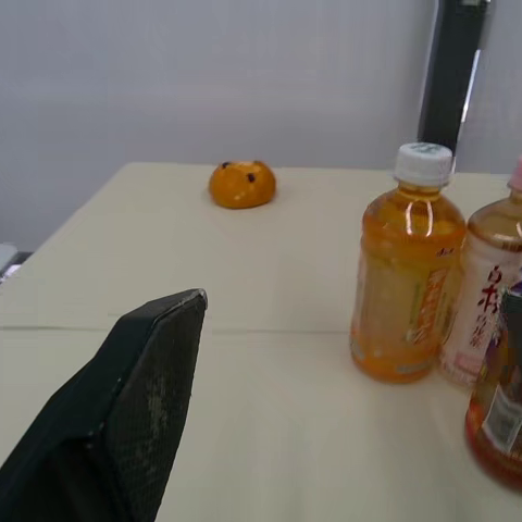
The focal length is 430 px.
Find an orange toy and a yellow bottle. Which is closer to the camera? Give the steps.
Orange toy: pixel (240, 184), depth ≈ 51.8 cm
Yellow bottle: pixel (414, 228), depth ≈ 23.6 cm
Depths: 23.6 < 51.8
Closer to the camera: yellow bottle
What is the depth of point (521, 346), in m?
0.10
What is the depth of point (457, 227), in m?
0.24
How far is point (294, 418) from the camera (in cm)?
26.7
